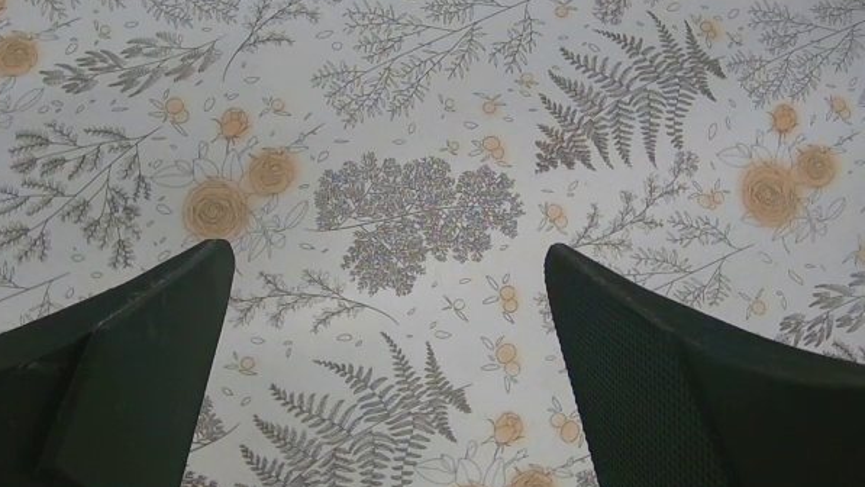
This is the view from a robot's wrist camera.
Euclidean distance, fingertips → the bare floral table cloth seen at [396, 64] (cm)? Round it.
Roughly 24 cm.
